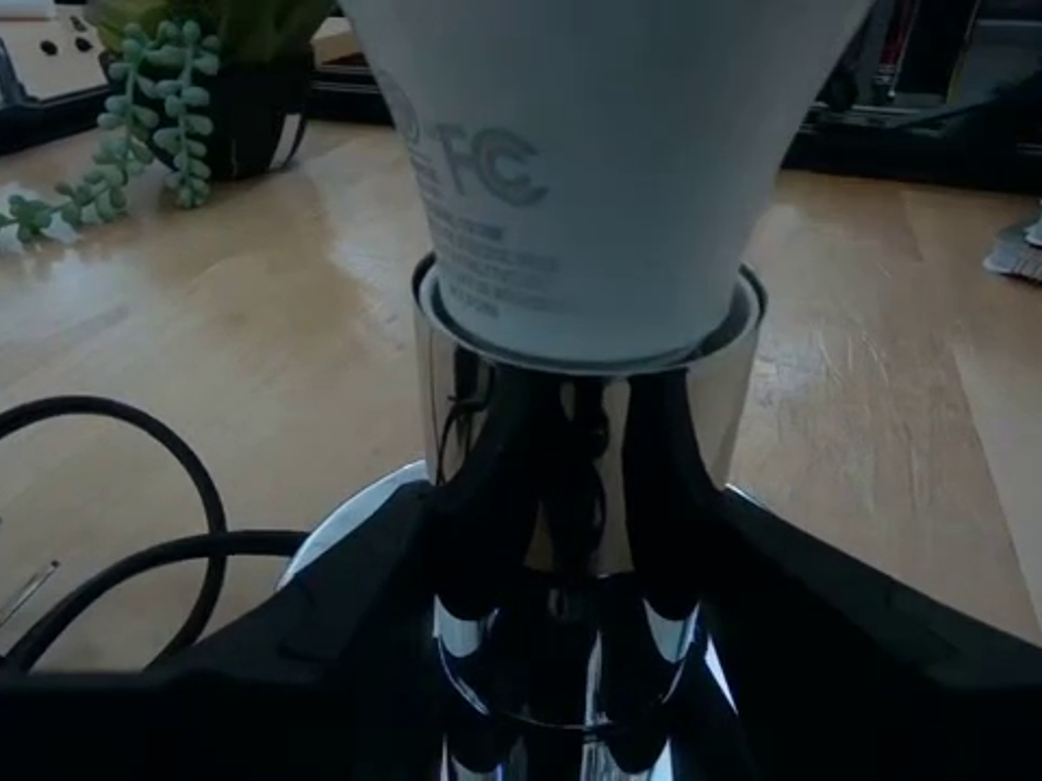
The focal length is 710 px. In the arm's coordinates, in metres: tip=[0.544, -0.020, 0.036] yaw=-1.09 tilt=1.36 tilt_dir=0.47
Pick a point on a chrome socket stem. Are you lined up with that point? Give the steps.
Chrome socket stem: pixel (565, 510)
Spot straight below the gripper: (543, 686)
Error right in the picture ≈ -0.004 m
Error up in the picture ≈ -0.021 m (measured parallel to the ground, though from here the point appears above the landing spot)
Picture right, in the arm's axes = (cos(yaw), sin(yaw)) = (cos(-1.09), sin(-1.09)) = (0.462, -0.887)
Picture up, in the arm's axes = (-sin(yaw), cos(yaw)) = (0.887, 0.462)
Move = error right · picture right + error up · picture up = -0.004 · (0.462, -0.887) + (-0.021) · (0.887, 0.462) = (-0.020, -0.006) m
New position = tip + move = (0.544, -0.020) + (-0.020, -0.006) = (0.524, -0.026) m
Length of the move = √((-0.020)² + (-0.006)²) = 0.021 m
Lined up (within 0.02 m)? 0.021 ≥ 0.02, so no
